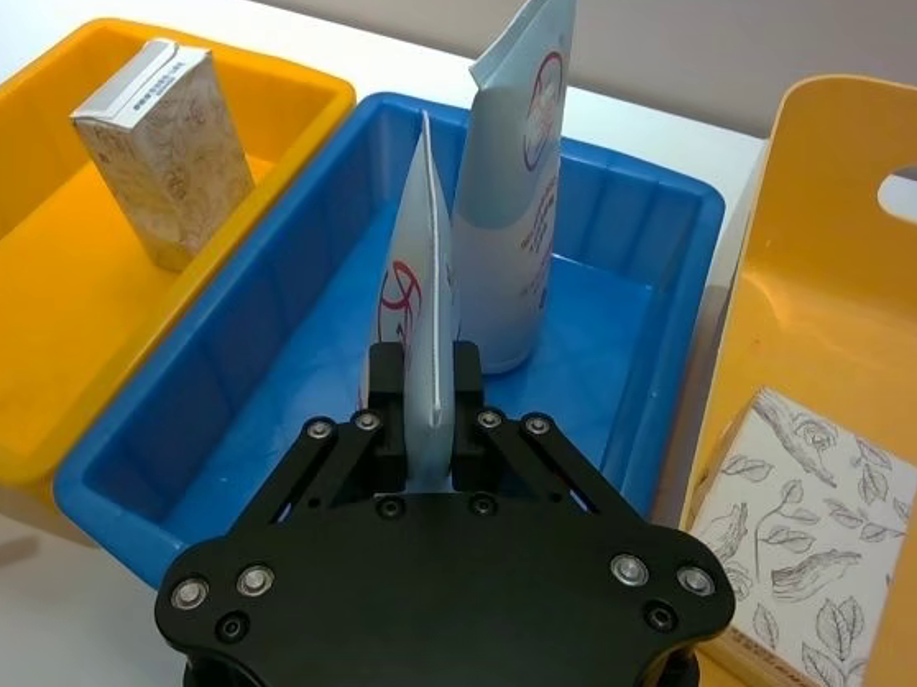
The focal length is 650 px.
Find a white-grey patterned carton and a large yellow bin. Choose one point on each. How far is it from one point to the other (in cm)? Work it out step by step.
White-grey patterned carton: at (156, 129), depth: about 24.5 cm
Large yellow bin: at (825, 316), depth: about 31.4 cm
Offset in the image plane: about 31.0 cm
Depth offset = 31.4 - 24.5 = 6.9 cm
Straight-line distance = sqrt(offset in the image plane^2 + depth offset^2) = sqrt(31.0^2 + 6.9^2) = 31.8 cm
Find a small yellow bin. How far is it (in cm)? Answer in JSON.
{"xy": [22, 299], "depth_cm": 32.1}
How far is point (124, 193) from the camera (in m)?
0.268
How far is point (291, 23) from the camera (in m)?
0.493
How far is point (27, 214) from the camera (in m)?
0.345
